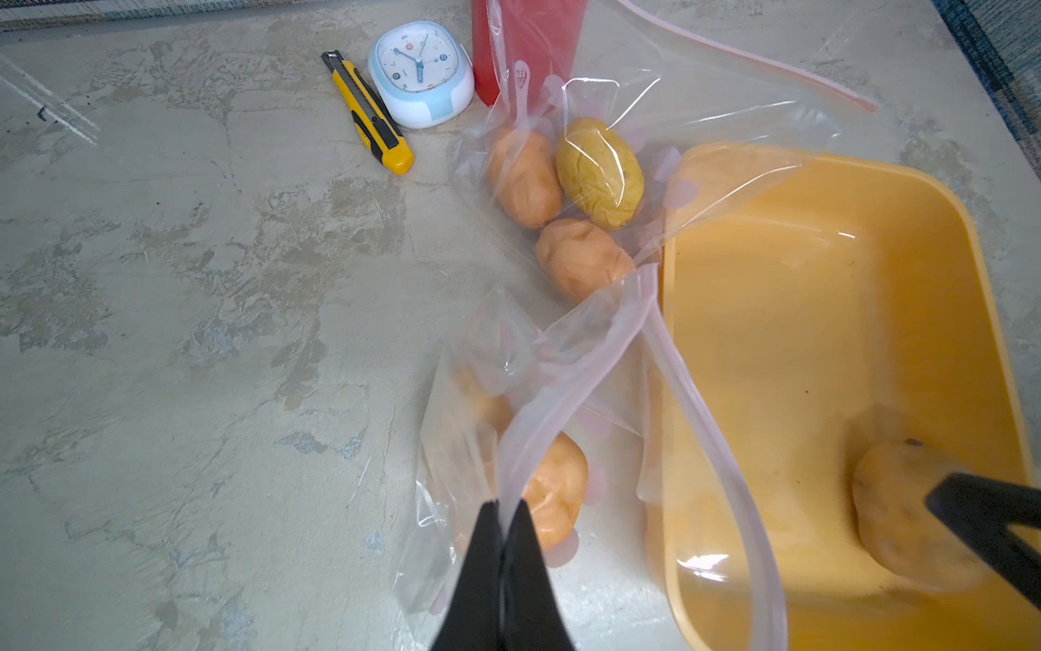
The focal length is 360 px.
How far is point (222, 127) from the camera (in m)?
0.378
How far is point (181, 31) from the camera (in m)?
0.410
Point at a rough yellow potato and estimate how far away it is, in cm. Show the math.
Location: (598, 168)
Edges: (563, 135), (636, 208)
Size in pixels = √((636 − 563)² + (208 − 135)²) = 103 px
Actual size ≈ 7.9 cm
Depth = focal length × actual size / size in pixels = 360 × 7.9 / 103 = 27.6 cm
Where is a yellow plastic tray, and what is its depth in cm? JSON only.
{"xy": [829, 301], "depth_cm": 34.8}
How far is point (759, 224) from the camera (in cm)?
36.4
